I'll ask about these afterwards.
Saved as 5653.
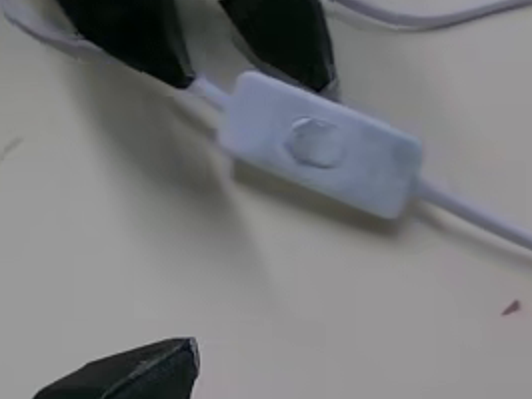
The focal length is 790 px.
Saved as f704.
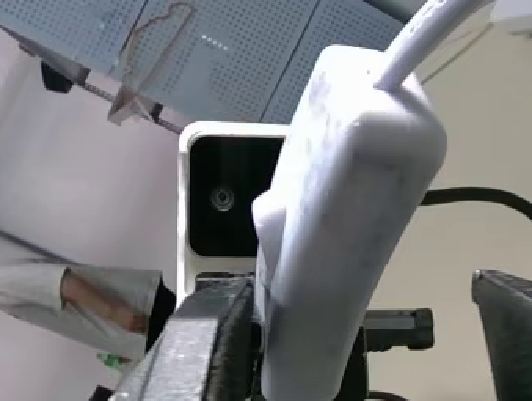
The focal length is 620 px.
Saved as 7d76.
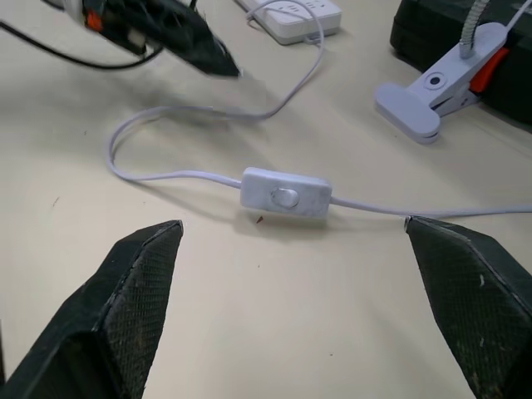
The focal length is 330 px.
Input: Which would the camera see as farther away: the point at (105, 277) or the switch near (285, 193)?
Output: The switch near (285, 193).
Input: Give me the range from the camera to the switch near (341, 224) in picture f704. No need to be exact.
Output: ~77 mm.
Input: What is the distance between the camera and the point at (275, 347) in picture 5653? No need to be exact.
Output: ~199 mm.
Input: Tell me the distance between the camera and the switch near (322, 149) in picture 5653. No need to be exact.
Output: ~224 mm.
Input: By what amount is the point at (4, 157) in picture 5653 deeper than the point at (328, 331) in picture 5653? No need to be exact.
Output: ~36 mm.
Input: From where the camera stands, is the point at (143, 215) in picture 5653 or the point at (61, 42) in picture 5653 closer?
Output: The point at (143, 215) in picture 5653.
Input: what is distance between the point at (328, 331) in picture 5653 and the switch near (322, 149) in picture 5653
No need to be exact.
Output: ~52 mm.
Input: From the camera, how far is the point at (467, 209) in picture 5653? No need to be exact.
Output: ~227 mm.
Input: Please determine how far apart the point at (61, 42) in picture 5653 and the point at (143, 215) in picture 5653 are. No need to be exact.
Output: ~79 mm.
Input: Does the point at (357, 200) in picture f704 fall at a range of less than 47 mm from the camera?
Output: No.
